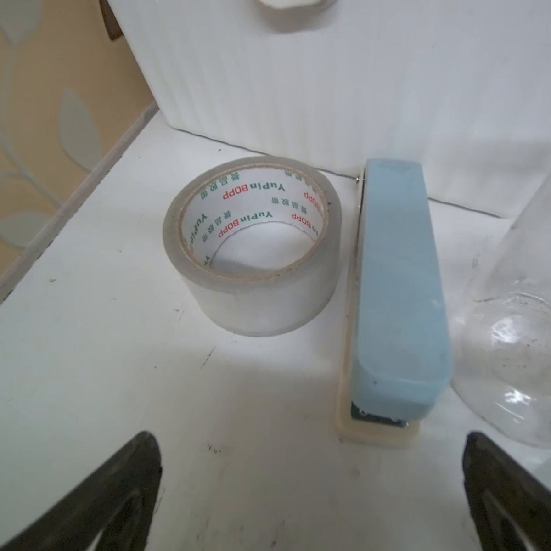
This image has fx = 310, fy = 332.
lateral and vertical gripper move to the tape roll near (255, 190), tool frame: Left by 3.6 cm, then up by 4.4 cm.
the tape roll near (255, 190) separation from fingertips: 15.0 cm.
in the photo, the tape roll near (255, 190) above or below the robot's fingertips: Above.
